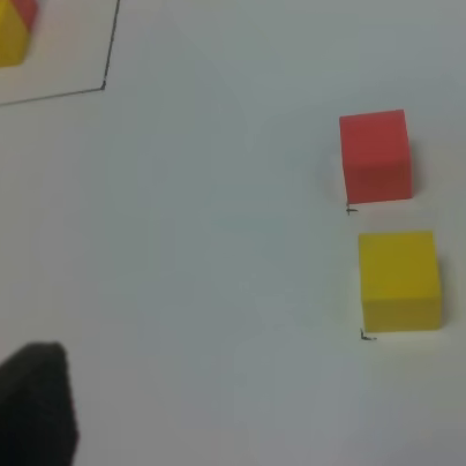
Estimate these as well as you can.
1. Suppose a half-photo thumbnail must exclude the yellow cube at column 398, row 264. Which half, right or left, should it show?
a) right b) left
b
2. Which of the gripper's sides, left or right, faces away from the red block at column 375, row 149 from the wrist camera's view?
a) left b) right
a
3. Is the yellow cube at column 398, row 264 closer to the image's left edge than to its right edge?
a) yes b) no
b
